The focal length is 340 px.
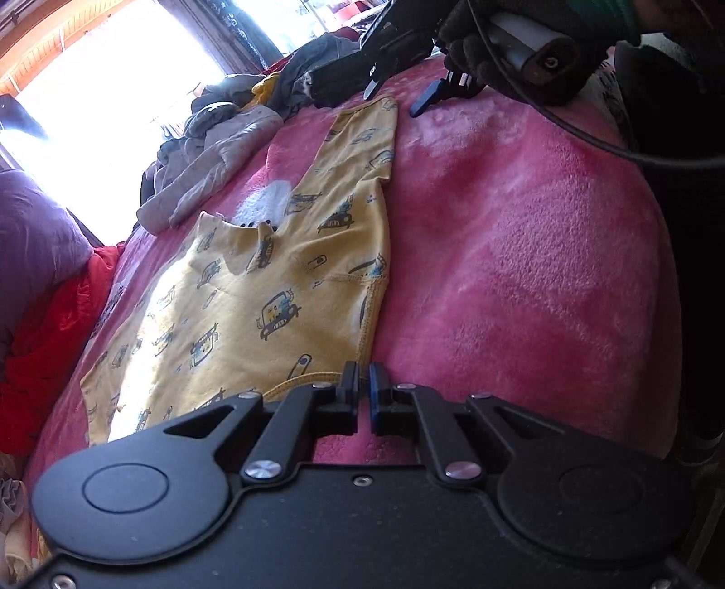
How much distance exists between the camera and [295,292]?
0.698ft

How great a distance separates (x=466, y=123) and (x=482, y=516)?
0.928 ft

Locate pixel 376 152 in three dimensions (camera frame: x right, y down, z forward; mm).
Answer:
(10, -122, 279)

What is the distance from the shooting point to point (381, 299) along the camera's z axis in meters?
0.178

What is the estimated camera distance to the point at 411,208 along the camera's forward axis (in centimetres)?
21.6

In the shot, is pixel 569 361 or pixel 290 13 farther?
pixel 290 13

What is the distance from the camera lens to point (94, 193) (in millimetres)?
2312

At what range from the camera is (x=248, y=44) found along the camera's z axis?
5.648 ft

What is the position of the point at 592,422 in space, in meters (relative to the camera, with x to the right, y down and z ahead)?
(0.076, 0.043, 0.088)

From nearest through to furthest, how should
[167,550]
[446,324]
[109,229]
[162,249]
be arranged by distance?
1. [167,550]
2. [446,324]
3. [162,249]
4. [109,229]

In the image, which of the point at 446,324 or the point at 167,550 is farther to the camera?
the point at 446,324

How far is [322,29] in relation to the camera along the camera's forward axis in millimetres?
1451

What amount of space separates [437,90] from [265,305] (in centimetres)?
25.6

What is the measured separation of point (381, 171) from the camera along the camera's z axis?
0.253 meters

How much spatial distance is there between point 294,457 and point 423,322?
10.1 cm

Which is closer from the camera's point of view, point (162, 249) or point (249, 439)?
point (249, 439)

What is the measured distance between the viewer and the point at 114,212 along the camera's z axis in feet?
8.073

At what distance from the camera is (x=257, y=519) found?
4.6cm

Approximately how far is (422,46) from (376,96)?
19.2cm

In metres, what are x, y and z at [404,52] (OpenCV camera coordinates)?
(0.035, -0.211, 0.242)

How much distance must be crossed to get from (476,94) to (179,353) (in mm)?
357

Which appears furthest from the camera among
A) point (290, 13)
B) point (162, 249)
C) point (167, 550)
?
point (290, 13)

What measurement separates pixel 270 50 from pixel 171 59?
1.437 m
